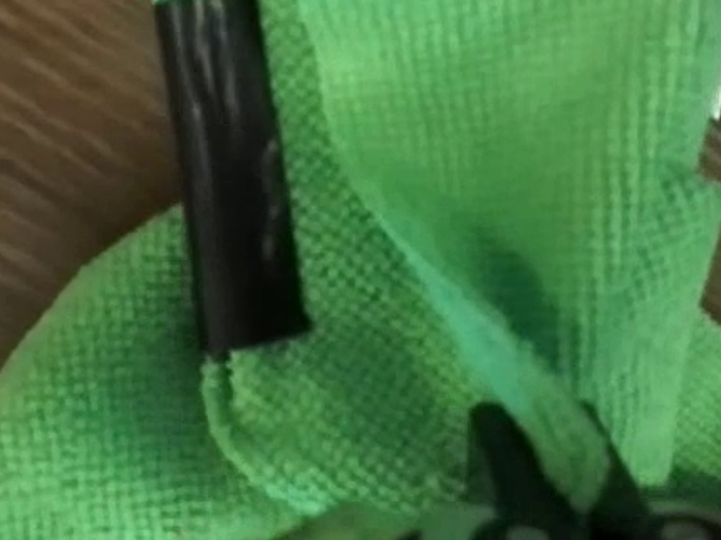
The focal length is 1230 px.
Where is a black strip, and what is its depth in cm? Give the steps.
Location: (248, 292)
Opposite edges: (183, 179), (283, 163)
Apparent span = sqrt((283 - 183)^2 + (179 - 163)^2) = 101 px
Physical span ≈ 1.5 cm
Depth = focal length * physical span / apparent span = 1230 * 1.5 / 101 = 18.3 cm
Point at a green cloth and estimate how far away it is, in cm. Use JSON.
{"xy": [495, 29], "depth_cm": 16.7}
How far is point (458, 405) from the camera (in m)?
0.183
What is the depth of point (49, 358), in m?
0.184
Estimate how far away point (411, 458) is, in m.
0.183
